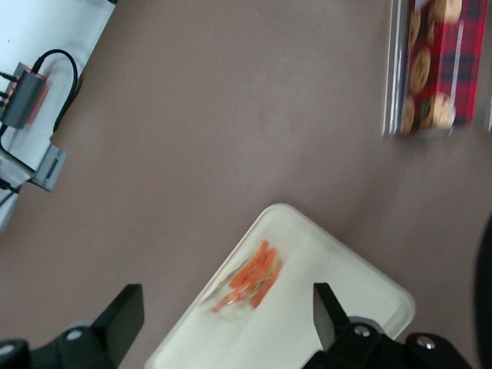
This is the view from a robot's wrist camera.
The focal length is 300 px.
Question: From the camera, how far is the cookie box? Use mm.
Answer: 301mm.

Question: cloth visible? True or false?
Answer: False.

